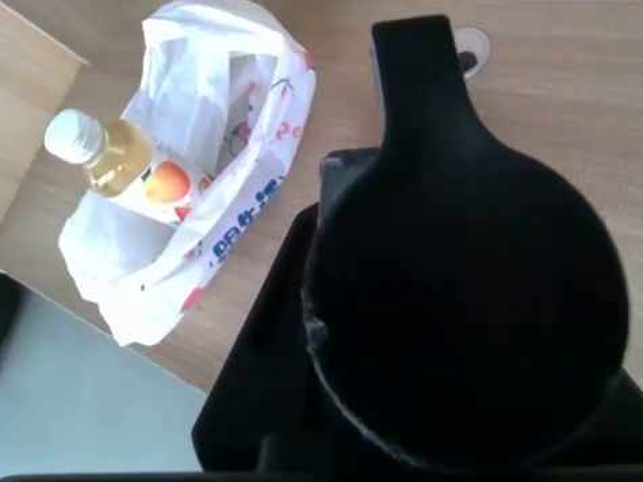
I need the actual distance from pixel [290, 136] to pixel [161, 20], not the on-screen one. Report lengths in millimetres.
approximately 170mm
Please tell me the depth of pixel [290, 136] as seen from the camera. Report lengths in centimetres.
approximately 44.1cm
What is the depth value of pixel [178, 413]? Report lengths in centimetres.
approximately 129.2cm
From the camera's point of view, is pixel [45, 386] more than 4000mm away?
no
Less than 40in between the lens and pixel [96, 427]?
no
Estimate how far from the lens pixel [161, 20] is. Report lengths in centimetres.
approximately 44.7cm
